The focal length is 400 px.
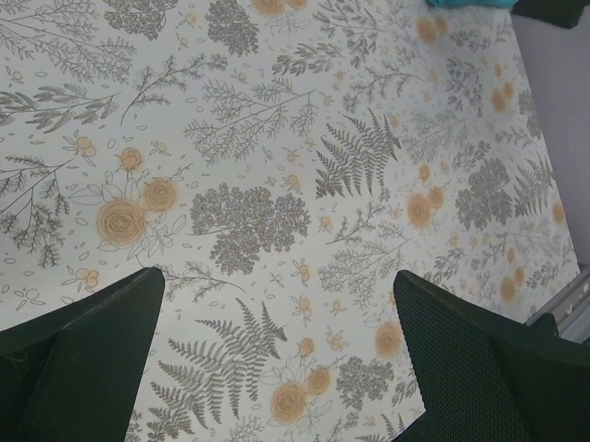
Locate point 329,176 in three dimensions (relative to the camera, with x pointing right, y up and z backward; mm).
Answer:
(39, 50, -451)

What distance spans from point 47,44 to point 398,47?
41.7 centimetres

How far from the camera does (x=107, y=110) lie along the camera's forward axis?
330 millimetres

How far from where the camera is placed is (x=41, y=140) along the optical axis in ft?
0.99

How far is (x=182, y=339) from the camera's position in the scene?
0.34 metres

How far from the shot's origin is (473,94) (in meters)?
0.62

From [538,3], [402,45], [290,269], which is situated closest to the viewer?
[290,269]

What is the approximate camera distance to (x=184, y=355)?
34.2cm

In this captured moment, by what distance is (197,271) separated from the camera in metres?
0.36

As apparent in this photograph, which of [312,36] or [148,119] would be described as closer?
[148,119]

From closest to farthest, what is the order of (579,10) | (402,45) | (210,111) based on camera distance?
(210,111) → (579,10) → (402,45)

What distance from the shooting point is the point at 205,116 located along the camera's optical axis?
14.90 inches

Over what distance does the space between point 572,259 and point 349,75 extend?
0.56 meters

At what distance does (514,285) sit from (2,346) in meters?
0.69

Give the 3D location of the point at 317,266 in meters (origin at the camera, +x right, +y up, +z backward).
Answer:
(0.024, -0.049, -0.429)

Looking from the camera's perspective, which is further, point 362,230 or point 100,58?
point 362,230

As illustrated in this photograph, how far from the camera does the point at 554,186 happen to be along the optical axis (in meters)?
0.72

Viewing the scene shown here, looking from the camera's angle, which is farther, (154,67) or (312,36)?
(312,36)

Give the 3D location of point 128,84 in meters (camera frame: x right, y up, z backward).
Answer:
(-0.147, 0.120, -0.342)

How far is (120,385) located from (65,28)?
32.7 centimetres

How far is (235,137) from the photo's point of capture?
1.289 ft

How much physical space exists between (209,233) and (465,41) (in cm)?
51.8

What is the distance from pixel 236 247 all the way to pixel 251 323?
0.07m
